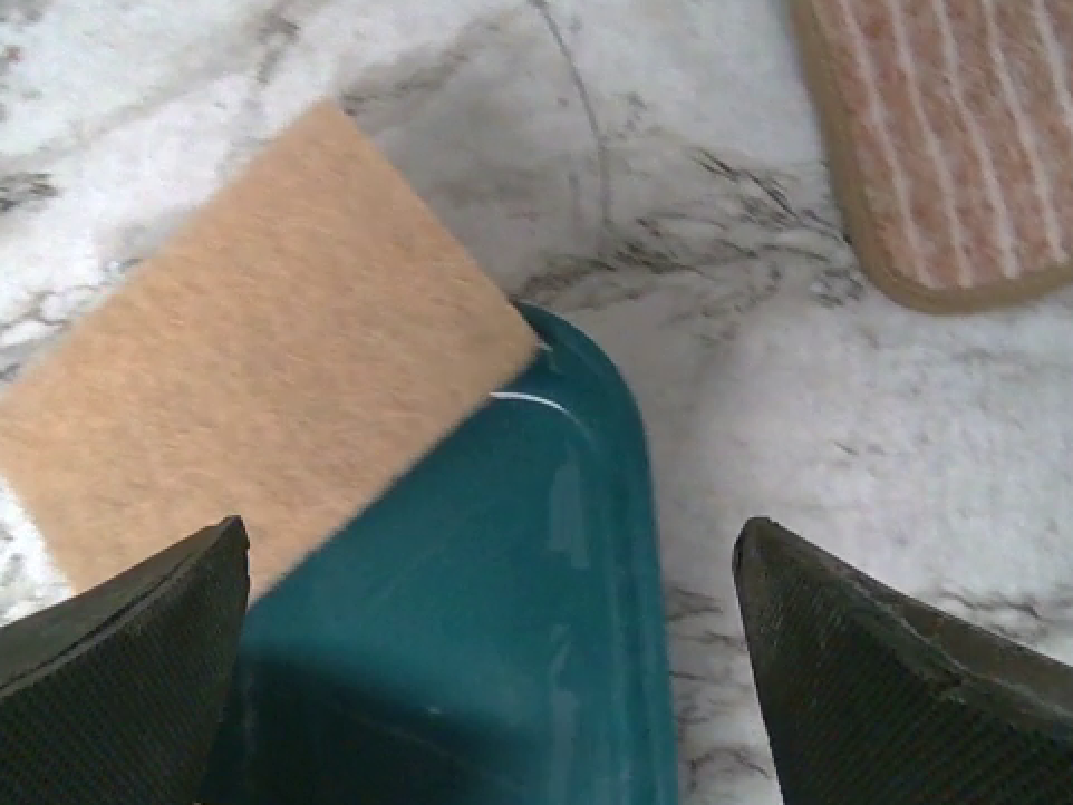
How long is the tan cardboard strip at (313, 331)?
147 millimetres or so.

